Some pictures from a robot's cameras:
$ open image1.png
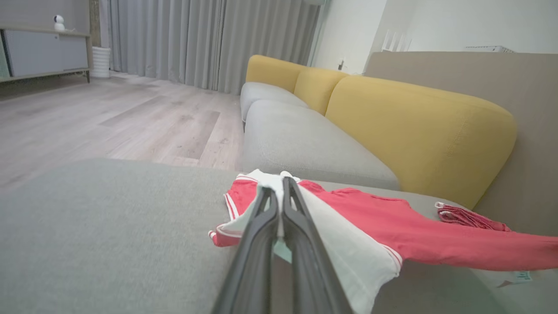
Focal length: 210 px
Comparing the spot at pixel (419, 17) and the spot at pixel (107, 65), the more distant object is the spot at pixel (107, 65).
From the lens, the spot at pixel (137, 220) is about 0.29m away.
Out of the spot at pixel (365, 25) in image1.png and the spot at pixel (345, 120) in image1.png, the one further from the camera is the spot at pixel (365, 25) in image1.png.
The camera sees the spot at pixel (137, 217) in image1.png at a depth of 0.30m.
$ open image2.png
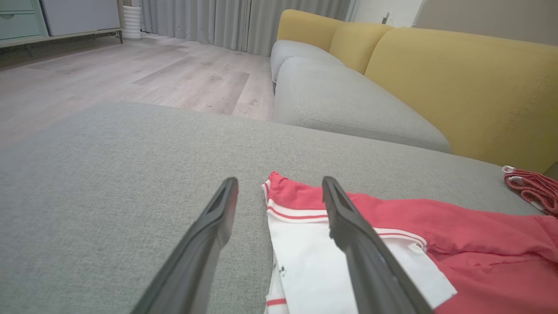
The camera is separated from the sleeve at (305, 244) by 0.19m.
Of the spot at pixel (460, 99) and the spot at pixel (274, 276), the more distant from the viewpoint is the spot at pixel (460, 99).
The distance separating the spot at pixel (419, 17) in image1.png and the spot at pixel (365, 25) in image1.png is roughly 0.43m.
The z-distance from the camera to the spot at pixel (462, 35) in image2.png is 0.83m.
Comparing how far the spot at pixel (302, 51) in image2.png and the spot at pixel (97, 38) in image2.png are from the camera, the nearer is the spot at pixel (302, 51) in image2.png.
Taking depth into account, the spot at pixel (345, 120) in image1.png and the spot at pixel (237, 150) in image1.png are 0.76m apart.
